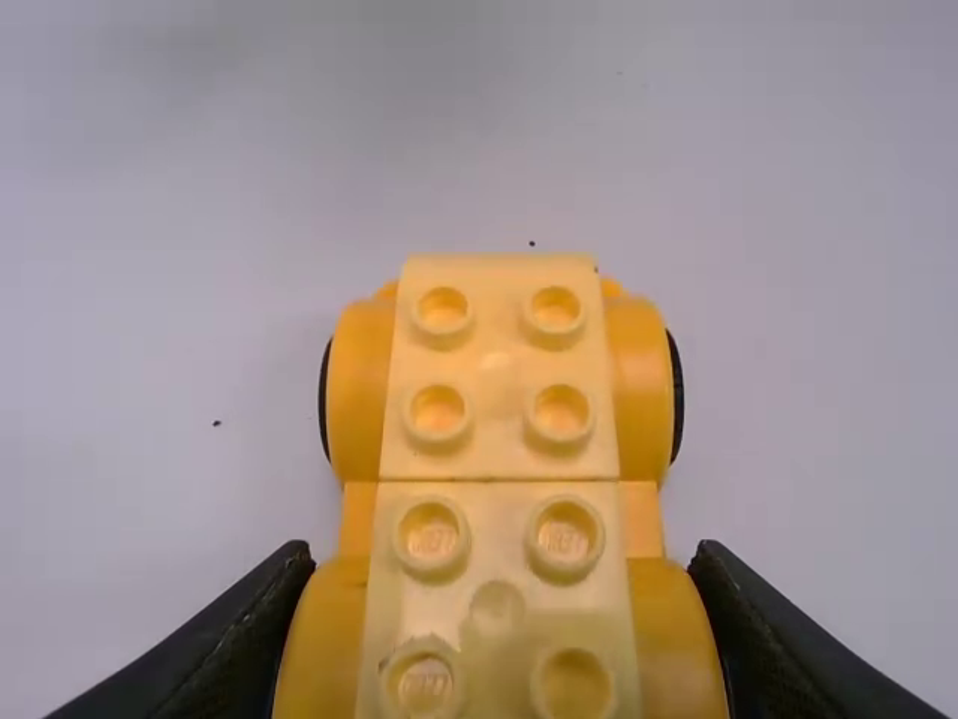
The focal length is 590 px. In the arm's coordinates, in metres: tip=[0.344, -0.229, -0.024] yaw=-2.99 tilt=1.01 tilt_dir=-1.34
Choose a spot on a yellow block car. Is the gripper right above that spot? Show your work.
Yellow block car: pixel (502, 504)
Spot straight below the gripper: (494, 577)
Gap right in the picture ~ 0.005 m
Gap up in the picture ~ 0.003 m
Picture right, in the arm's axes = (cos(yaw), sin(yaw)) = (cos(-2.99), sin(-2.99)) = (-0.989, -0.151)
Picture up, in the arm's axes = (-sin(yaw), cos(yaw)) = (0.151, -0.989)
Move = gap right * picture right + gap up * picture up = 0.005 * (-0.989, -0.151) + 0.003 * (0.151, -0.989) = (-0.004, -0.004) m
Goal = tip + move = (0.344, -0.229) + (-0.004, -0.004) = (0.340, -0.233) m
Length of the move = sqrt((-0.004)**2 + (-0.004)**2) = 0.006 m
Lined up (within 0.02 m)? 0.006 < 0.02, so yes
